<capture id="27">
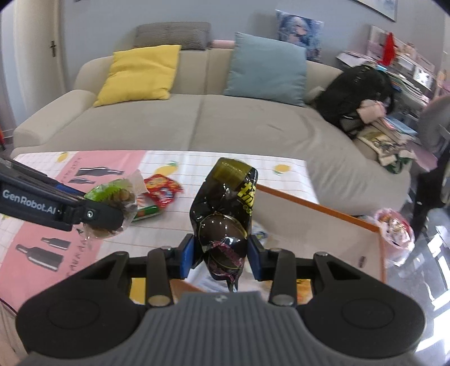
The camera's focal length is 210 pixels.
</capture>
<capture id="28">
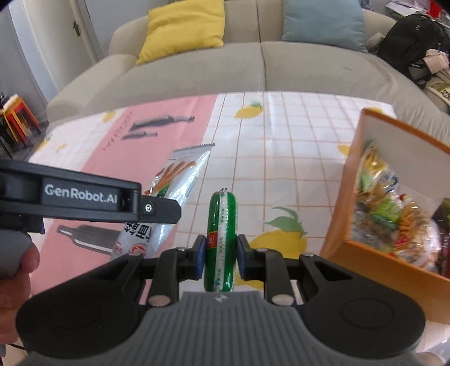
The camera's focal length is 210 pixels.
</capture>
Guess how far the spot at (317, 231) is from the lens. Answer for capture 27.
37.6 cm.
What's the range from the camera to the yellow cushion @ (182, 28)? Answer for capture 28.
81.2 cm.
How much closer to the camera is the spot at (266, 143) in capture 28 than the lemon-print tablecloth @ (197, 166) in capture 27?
22.6 cm.
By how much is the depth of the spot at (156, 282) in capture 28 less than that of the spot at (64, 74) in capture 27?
177.8 cm.
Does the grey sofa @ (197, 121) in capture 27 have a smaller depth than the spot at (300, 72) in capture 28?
No.
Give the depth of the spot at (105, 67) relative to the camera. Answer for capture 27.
111.7 cm.
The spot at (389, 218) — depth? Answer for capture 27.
71.3 cm.
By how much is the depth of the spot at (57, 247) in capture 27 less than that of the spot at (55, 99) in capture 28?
37.9 cm.
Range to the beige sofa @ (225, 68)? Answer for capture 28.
65.7 cm.
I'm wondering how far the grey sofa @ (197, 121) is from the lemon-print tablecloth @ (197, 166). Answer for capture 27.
34.8 cm.
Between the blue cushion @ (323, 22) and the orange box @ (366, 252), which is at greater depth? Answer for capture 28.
The blue cushion.
